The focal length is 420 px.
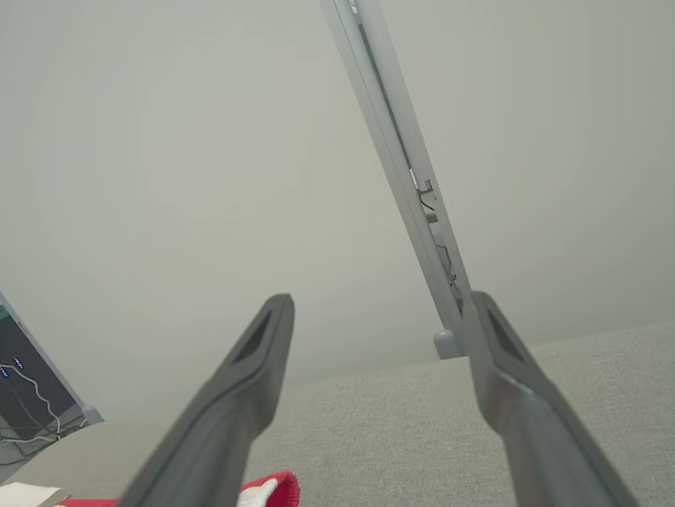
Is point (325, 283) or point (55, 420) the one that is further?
point (55, 420)

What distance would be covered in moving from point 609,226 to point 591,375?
0.333 meters

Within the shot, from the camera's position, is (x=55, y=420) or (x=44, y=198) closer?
(x=44, y=198)

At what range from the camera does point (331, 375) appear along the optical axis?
2.772 ft

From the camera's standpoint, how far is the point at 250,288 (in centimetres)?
81.2

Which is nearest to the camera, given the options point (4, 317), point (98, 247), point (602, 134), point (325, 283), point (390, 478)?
point (390, 478)

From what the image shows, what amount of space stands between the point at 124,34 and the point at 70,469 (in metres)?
0.627

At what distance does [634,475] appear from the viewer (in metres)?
0.248

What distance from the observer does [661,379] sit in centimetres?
30.8

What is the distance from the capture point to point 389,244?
27.59 inches

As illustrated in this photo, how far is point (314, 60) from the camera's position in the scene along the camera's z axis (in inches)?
24.02

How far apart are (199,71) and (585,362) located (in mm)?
655

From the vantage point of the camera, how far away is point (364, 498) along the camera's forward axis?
31.7 centimetres

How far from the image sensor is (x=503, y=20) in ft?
1.696

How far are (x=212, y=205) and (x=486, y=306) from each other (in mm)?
715

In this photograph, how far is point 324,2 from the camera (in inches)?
22.43

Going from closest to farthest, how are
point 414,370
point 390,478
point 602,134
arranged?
point 390,478 < point 414,370 < point 602,134

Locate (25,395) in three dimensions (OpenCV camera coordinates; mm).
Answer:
(-972, 443, 1387)

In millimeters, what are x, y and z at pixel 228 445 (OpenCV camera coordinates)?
(-18, 32, 74)

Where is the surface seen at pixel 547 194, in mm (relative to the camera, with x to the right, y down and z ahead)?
(309, -87, 592)

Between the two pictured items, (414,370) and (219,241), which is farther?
(219,241)

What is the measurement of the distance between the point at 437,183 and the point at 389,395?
0.345m

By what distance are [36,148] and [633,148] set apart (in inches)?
39.34
